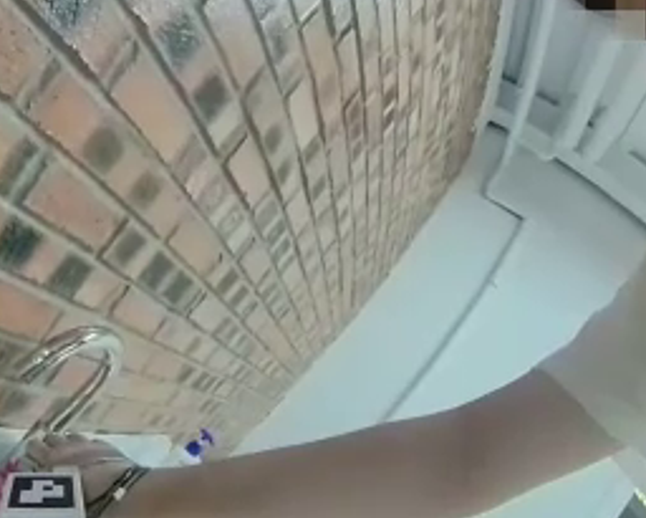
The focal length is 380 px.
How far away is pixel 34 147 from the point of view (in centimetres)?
24.5

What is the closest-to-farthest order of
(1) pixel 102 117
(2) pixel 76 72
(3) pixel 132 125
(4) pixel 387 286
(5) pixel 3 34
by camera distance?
1. (5) pixel 3 34
2. (2) pixel 76 72
3. (1) pixel 102 117
4. (3) pixel 132 125
5. (4) pixel 387 286

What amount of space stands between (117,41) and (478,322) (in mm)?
1727

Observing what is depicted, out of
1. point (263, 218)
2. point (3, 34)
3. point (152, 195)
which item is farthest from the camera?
point (263, 218)

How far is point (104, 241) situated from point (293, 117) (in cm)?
32.3

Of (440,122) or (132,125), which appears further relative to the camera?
(440,122)

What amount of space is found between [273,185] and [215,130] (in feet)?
0.59

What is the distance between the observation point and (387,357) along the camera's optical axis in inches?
66.50

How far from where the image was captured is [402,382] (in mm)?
1647

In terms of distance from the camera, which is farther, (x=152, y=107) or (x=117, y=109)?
(x=152, y=107)

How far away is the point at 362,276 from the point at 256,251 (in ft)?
2.65

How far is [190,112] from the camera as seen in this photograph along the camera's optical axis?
0.39m

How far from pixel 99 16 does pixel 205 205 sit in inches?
10.46

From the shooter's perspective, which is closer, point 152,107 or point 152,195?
point 152,107

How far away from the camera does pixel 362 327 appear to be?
174.1cm

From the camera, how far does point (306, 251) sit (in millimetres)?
867

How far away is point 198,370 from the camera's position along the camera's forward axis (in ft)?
2.44

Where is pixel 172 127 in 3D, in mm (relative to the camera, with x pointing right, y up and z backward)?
(-139, 139, -372)

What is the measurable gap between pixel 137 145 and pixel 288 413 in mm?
1472

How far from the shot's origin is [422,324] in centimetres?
174.1

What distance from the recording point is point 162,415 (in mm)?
732

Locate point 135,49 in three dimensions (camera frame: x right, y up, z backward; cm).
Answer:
(-13.7, 18.7, -29.2)

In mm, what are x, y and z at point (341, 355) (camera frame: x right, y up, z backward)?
(94, -400, -1694)
